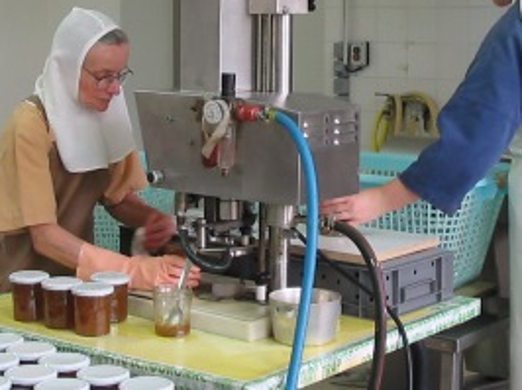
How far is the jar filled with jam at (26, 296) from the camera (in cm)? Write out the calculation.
Edges: (29, 270), (29, 322)
Real size: about 9.6 cm
Size in pixels = 322 - 270 = 52 px
Focal length: about 1150 px
Depth = focal length * real size / size in pixels = 1150 * 9.6 / 52 = 212.3 cm
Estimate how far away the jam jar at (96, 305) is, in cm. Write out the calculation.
Edges: (93, 281), (93, 337)
Real size: about 9.9 cm
Size in pixels = 337 - 281 = 56 px
Depth = focal length * real size / size in pixels = 1150 * 9.9 / 56 = 203.3 cm
